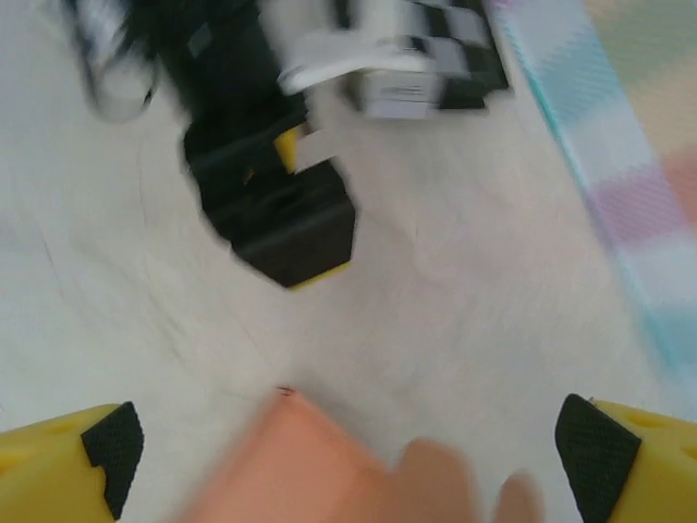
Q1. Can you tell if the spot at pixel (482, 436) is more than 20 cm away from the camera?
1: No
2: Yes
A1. 2

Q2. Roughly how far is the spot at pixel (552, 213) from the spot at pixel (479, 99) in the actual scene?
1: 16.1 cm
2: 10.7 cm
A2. 1

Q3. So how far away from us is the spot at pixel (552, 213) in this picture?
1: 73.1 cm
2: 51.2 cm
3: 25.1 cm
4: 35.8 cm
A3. 2

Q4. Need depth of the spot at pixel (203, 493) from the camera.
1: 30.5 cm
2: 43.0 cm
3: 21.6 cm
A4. 1

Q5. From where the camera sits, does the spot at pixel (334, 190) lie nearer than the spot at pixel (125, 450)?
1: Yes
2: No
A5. 2

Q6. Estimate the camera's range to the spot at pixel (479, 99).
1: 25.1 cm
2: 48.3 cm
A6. 2

